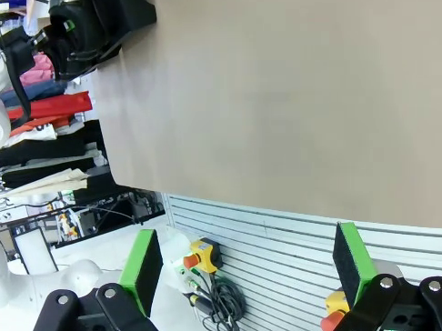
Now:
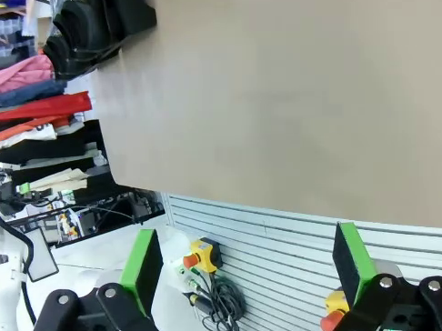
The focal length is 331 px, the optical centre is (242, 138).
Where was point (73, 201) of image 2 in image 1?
[73, 201]
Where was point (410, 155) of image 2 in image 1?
[411, 154]
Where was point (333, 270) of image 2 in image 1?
[333, 270]
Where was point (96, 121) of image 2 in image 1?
[97, 121]
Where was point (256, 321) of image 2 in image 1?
[256, 321]
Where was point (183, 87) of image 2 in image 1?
[183, 87]
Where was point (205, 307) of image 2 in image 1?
[206, 308]
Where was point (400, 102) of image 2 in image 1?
[401, 101]
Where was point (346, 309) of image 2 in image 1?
[347, 310]
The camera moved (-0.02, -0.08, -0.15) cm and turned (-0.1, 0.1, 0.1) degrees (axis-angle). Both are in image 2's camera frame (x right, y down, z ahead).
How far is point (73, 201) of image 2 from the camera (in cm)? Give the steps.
In image 1: (73, 201)
Lens distortion: too large to triangulate
Depth ≈ 254.8 cm
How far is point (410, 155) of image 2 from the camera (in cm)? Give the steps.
In image 1: (411, 154)
Lens distortion: too large to triangulate
Depth ≈ 32.0 cm
